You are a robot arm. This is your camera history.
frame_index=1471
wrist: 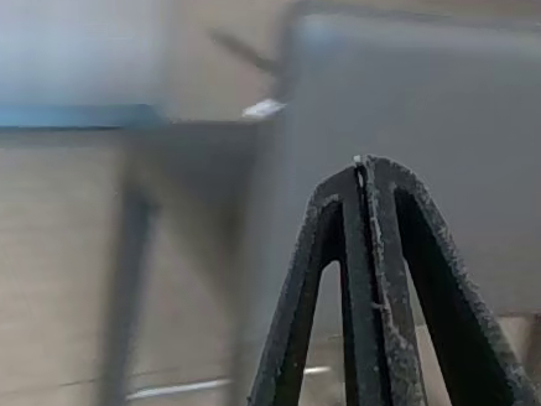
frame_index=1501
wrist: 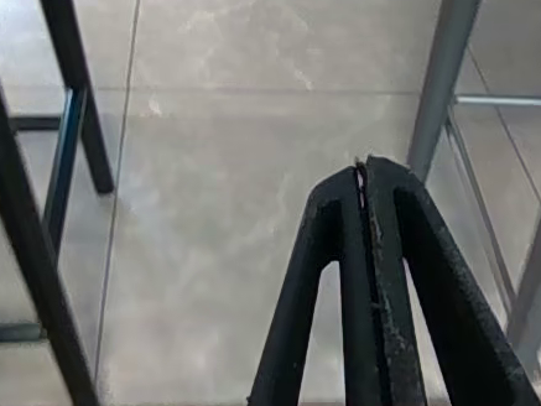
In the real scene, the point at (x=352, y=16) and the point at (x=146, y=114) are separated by 0.5m, point to point.
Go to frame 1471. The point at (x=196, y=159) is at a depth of 0.9m.
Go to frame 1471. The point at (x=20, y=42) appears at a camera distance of 2.4m.
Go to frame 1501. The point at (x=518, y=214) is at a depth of 1.2m.
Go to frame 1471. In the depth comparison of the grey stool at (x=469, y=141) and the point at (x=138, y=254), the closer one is the grey stool at (x=469, y=141).
